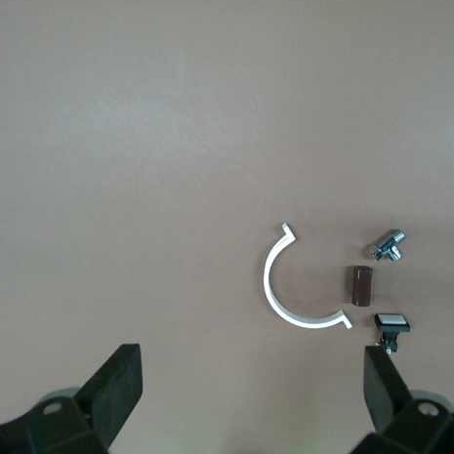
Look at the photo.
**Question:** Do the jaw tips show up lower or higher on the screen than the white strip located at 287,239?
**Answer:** lower

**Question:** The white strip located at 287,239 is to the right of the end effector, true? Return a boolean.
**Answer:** true

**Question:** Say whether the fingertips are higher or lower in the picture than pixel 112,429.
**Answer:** higher

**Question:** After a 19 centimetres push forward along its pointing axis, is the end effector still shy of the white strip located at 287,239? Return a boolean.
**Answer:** true

